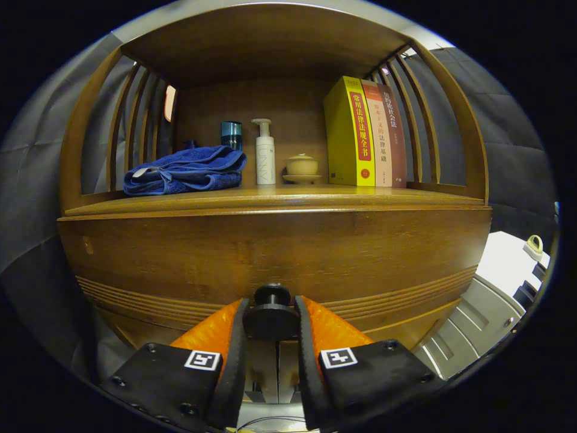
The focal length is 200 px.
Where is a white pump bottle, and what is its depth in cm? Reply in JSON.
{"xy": [265, 142], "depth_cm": 42.6}
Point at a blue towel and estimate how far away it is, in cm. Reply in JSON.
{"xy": [201, 169], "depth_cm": 24.7}
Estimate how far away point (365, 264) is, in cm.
13.4
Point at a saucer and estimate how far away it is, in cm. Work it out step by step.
Location: (297, 178)
Opposite edges: (285, 179), (318, 179)
Size in pixels = 318 - 285 = 33 px
Real size ≈ 7.4 cm
Distance = focal length × real size / size in pixels = 200 × 7.4 / 33 = 44.8 cm
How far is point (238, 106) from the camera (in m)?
0.458
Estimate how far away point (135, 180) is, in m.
0.252
